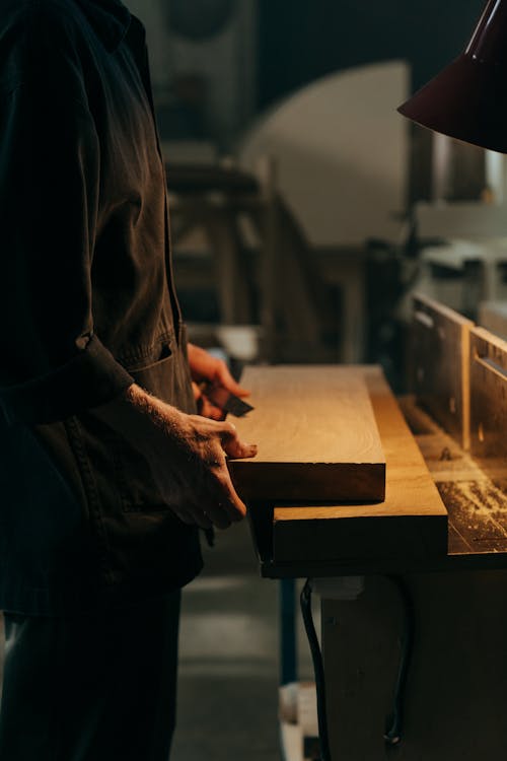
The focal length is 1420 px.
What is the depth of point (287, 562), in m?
1.832
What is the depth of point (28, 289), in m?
1.789
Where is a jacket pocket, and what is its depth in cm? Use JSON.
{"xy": [132, 458], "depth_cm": 195.6}
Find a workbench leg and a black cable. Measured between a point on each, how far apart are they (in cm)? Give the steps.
Workbench leg: at (288, 631), depth ≈ 283.0 cm
Black cable: at (404, 663), depth ≈ 196.2 cm
Offset in the image plane ≈ 17.6 cm
Depth offset = 283.0 − 196.2 = 86.8 cm
Straight-line distance = √(offset in the image plane² + depth offset²) = √(17.6² + 86.8²) = 88.6 cm
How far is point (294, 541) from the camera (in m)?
1.822
